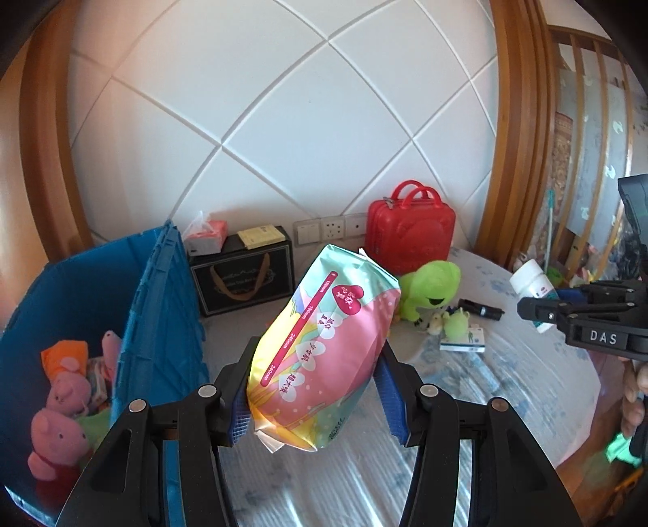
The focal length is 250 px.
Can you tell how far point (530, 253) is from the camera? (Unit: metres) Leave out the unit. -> 1.123
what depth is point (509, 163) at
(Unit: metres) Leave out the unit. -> 0.751
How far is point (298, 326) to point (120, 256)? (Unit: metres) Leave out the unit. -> 0.570
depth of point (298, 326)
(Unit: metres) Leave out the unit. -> 0.095
